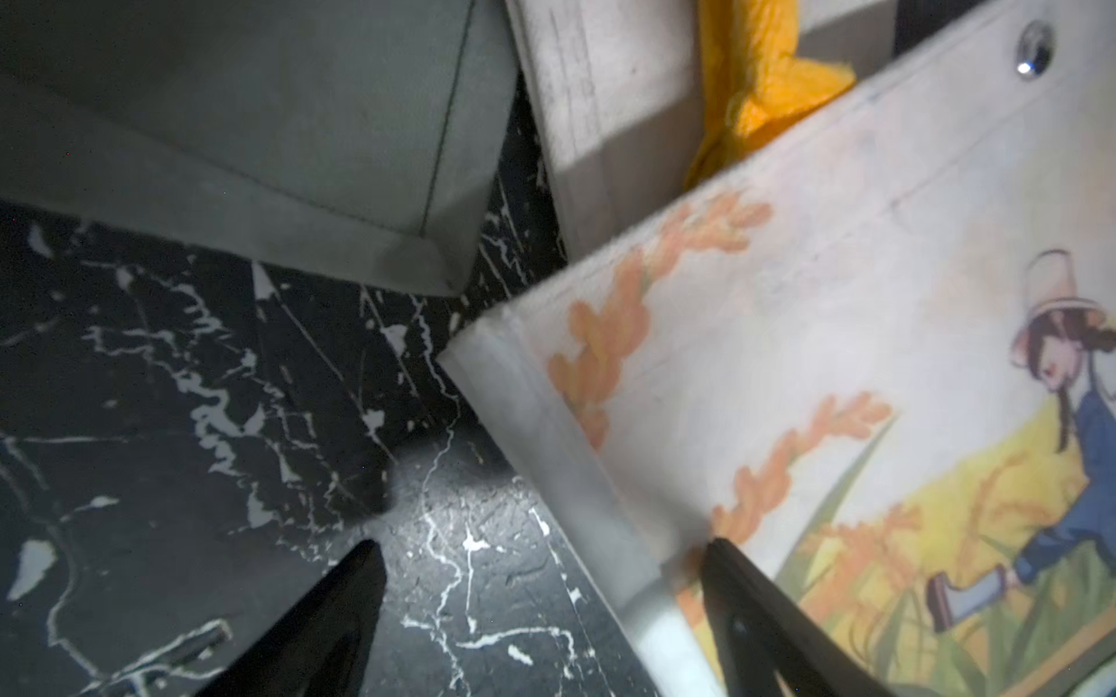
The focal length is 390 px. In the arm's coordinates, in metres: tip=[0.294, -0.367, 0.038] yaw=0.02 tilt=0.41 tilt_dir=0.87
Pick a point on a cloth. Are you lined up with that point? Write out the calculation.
Cloth: at (761, 85)
Where the gripper would land: (525, 506)
Error right in the image ≈ 0.049 m
Error up in the image ≈ 0.103 m
Image right, in the arm's axes = (cos(yaw), sin(yaw)) = (cos(0.02), sin(0.02)) = (1.000, 0.020)
Image up, in the arm's axes = (-sin(yaw), cos(yaw)) = (-0.020, 1.000)
Move = error right * image right + error up * image up = 0.049 * (1.000, 0.020) + 0.103 * (-0.020, 1.000) = (0.047, 0.104) m
Goal = tip + move = (0.294, -0.367) + (0.047, 0.104) = (0.341, -0.263) m
Length of the move = sqrt(0.047^2 + 0.104^2) = 0.114 m
Lined up (within 0.02 m)? 0.114 >= 0.02, so no
